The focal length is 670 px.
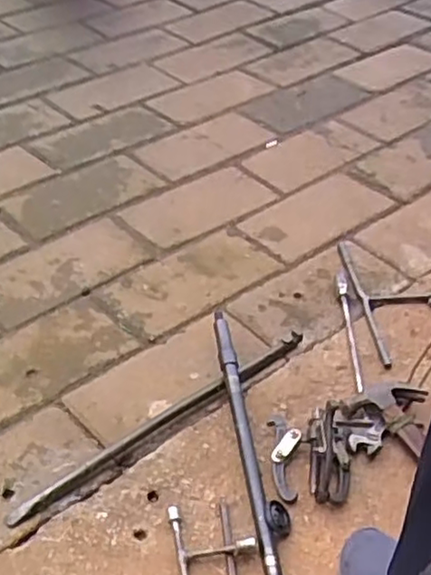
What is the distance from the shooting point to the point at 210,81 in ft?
7.110

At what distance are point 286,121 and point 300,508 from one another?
1.303 meters

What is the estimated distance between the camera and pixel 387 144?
1.818 meters

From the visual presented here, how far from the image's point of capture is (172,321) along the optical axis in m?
1.082

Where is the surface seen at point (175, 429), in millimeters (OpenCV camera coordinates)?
(-55, 193, 884)

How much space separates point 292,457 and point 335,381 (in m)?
0.178

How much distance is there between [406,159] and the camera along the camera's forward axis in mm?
1716

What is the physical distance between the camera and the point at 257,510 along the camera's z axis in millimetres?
775

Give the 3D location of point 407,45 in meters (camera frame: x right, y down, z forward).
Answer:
(0.698, -0.858, 2.763)

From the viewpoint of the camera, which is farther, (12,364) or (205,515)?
(12,364)

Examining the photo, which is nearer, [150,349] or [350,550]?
[350,550]

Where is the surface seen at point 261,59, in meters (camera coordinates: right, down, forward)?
(0.146, -0.755, 2.517)

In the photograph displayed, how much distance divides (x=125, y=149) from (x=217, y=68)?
865mm

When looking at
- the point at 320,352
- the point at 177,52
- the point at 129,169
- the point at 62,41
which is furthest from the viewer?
the point at 177,52

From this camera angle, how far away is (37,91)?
1.857m

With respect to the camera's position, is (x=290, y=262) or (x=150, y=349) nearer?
(x=150, y=349)

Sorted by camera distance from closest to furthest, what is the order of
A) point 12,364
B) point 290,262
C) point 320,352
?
point 12,364
point 320,352
point 290,262

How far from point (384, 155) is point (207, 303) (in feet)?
2.691

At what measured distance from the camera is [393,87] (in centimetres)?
223.3

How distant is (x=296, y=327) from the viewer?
1.096m

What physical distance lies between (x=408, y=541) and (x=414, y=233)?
92.3 cm

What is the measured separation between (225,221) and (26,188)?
40.5 centimetres

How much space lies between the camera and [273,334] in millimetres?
1076
